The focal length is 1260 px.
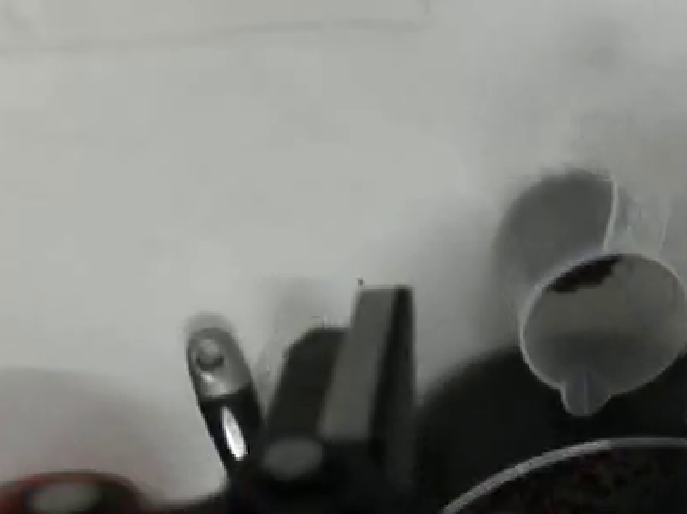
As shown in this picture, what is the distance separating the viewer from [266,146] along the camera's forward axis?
60.9 centimetres

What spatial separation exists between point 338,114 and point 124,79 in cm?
9.7

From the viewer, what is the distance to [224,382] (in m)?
0.667

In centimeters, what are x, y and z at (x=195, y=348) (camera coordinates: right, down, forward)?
(-7.4, 4.6, 66.5)

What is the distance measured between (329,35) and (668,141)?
18.0cm

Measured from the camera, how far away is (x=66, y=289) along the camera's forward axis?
0.648 m

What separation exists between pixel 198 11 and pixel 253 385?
0.684 feet

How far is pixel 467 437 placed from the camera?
25.31 inches

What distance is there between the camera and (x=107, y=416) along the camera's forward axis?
695 millimetres

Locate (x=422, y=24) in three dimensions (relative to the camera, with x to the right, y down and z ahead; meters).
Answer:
(0.037, -0.107, 0.577)

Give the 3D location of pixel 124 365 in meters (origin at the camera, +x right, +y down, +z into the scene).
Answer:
(-0.110, 0.055, 0.677)

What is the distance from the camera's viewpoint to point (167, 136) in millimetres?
603

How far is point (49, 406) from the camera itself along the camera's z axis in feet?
2.262

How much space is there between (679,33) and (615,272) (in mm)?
119

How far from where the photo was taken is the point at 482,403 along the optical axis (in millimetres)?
658

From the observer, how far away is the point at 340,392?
13.3 cm
